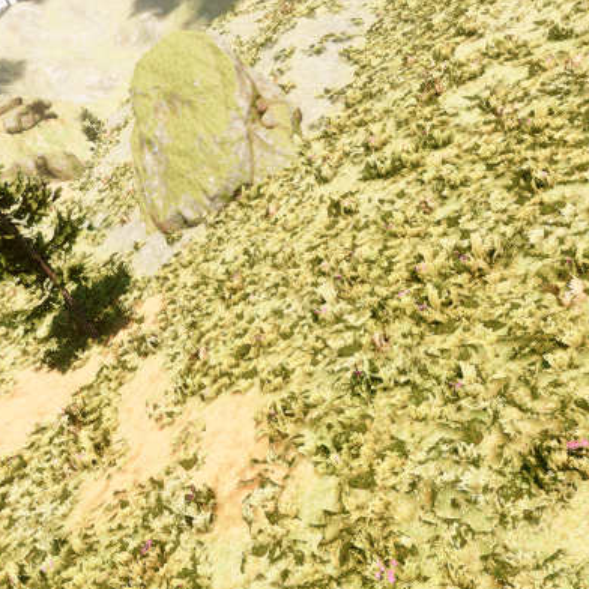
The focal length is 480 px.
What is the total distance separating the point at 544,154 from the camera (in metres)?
8.04

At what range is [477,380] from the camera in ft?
17.6

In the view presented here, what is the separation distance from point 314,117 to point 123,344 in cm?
852

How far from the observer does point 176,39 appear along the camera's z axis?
14.5 meters

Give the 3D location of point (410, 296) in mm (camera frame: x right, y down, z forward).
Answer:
(1688, 36, 7185)

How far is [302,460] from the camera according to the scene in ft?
19.2

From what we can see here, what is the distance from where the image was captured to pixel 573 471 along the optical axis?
4.27 meters

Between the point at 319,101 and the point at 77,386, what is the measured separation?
10.6 meters

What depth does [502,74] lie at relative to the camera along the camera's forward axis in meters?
10.7

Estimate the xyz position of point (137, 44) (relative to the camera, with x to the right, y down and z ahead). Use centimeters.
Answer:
(-1553, -2456, 4658)

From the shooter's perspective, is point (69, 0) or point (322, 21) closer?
point (322, 21)

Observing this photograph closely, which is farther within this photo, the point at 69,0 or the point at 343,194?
the point at 69,0

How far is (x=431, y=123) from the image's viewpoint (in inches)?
413

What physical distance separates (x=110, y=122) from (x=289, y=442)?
967 inches

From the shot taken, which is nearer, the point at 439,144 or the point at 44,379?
the point at 439,144

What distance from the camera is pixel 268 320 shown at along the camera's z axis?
30.2 feet

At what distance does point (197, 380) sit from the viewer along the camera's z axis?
342 inches

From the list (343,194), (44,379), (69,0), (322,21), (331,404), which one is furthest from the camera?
(69,0)

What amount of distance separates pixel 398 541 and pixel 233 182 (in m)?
10.7

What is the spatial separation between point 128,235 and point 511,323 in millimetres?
13334

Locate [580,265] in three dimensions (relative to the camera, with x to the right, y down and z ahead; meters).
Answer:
(3.24, -0.33, 5.70)

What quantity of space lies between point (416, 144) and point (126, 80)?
41.3 metres

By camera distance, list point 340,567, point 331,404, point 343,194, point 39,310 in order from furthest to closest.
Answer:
point 39,310
point 343,194
point 331,404
point 340,567
